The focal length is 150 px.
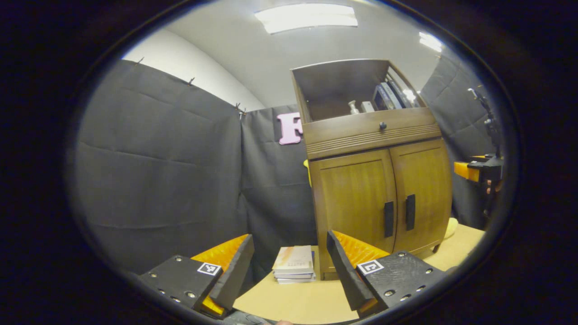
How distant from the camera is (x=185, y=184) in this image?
65.3 cm

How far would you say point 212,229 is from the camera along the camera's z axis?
705 millimetres

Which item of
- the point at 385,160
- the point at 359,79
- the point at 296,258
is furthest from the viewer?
the point at 359,79

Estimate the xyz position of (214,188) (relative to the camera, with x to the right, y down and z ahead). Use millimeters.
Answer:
(-477, 172, 845)

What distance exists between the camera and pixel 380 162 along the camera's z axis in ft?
1.50

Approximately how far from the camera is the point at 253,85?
2.18 m

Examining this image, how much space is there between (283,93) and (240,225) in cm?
255.4

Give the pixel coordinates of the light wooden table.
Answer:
[289, 302]

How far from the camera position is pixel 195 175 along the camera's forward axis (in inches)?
29.02

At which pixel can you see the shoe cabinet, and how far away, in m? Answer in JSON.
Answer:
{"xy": [374, 167], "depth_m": 0.460}

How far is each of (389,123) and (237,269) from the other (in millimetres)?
660

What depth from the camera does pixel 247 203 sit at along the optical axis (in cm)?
107.9

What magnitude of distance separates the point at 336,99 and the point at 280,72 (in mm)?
1606

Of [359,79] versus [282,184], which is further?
[282,184]

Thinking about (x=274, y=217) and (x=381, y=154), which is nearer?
(x=381, y=154)

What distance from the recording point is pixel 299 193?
3.581 feet

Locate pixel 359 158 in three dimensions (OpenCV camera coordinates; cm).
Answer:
(25.7, -2.5, 47.7)

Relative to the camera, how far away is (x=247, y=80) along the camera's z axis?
203.8 cm

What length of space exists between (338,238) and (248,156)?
1.15 meters
